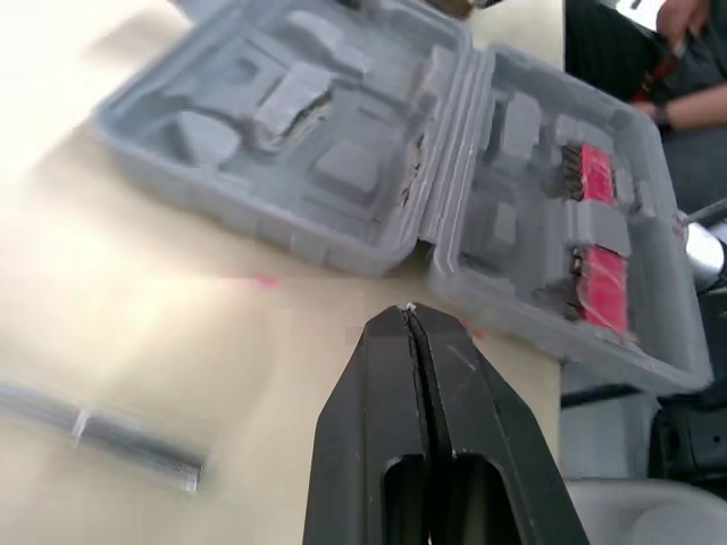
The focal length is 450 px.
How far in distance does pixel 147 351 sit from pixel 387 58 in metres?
0.194

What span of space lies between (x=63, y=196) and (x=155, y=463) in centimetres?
9.0

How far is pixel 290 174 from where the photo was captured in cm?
16.9

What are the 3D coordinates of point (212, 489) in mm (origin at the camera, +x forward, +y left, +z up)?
(114, 39, -53)

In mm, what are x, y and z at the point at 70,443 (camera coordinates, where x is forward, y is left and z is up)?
(109, 72, -40)

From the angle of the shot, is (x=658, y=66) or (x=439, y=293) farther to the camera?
(x=658, y=66)

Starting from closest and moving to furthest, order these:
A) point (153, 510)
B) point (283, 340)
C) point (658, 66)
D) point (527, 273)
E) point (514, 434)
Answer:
point (514, 434), point (153, 510), point (283, 340), point (527, 273), point (658, 66)

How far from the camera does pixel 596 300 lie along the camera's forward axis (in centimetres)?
17.7

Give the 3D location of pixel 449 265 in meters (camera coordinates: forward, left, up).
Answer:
(0.155, -0.028, 0.005)

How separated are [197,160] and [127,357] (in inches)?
2.81

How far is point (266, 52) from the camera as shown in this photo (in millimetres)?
205

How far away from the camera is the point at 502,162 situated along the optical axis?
0.217 metres

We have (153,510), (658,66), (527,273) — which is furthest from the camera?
(658,66)

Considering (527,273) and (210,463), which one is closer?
(210,463)

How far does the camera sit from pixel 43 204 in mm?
139

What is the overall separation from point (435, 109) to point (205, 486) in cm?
18.7

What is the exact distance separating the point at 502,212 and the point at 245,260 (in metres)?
0.114

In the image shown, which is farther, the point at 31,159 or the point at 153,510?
the point at 31,159

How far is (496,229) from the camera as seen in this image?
192 millimetres

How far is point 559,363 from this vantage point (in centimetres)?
17.0

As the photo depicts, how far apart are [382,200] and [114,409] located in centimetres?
11.4

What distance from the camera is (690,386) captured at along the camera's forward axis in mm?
158

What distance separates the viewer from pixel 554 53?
0.333 metres
